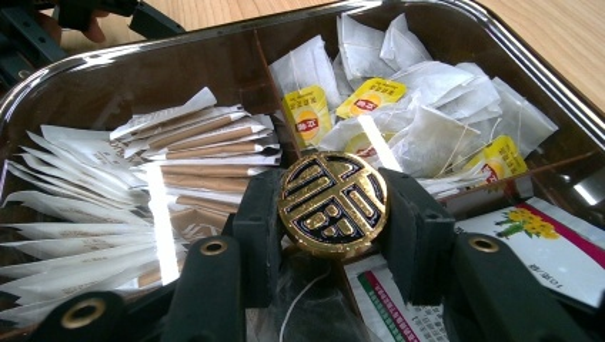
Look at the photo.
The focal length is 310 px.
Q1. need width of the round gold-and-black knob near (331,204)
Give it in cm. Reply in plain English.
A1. A grasp on the round gold-and-black knob near (331,204) requires a jaw opening of about 2.9 cm.

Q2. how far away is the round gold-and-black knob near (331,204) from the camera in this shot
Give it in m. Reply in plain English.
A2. In this image, the depth of the round gold-and-black knob near (331,204) is roughly 0.081 m.

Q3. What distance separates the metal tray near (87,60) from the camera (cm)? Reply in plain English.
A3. From the viewpoint of this photo, the metal tray near (87,60) is 15.4 cm away.

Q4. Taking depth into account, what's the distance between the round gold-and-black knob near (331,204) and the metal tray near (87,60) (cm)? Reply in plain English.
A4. Measured in 3D, the distance from the round gold-and-black knob near (331,204) to the metal tray near (87,60) is 15.1 cm.

